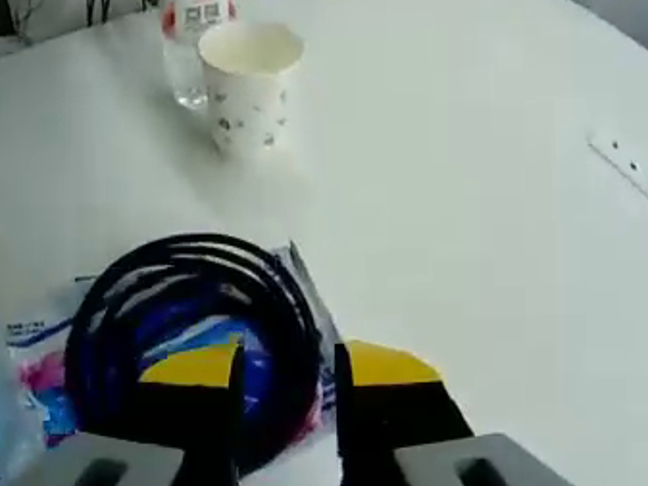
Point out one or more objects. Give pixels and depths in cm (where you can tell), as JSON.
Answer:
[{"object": "clear water bottle", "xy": [193, 2]}, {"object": "white round table", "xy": [510, 194], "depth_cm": 29.0}, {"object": "paper cup", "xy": [249, 87], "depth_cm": 21.5}, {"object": "coiled black cable", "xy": [193, 329]}]

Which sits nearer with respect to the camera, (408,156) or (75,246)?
(75,246)

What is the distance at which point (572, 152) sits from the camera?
0.338 m

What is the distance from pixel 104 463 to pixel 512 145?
362 mm

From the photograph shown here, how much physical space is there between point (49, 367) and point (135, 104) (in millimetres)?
228

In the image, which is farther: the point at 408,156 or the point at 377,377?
the point at 408,156

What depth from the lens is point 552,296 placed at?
241 mm

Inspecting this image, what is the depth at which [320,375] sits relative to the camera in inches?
6.80

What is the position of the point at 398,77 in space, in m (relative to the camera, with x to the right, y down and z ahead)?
(0.076, -0.158, 0.368)

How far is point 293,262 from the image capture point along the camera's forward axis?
21.2cm

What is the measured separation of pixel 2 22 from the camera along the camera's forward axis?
1.152 m

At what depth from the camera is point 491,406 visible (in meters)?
0.195

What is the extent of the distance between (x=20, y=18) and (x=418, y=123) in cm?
173.3

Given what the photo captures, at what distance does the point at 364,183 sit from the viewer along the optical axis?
27.7 cm

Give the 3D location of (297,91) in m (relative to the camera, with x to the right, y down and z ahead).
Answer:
(-0.022, -0.130, 0.331)

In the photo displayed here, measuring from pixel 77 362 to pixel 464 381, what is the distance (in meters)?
0.189

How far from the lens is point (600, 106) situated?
40.7 cm

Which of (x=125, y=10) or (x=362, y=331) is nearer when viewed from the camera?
(x=362, y=331)
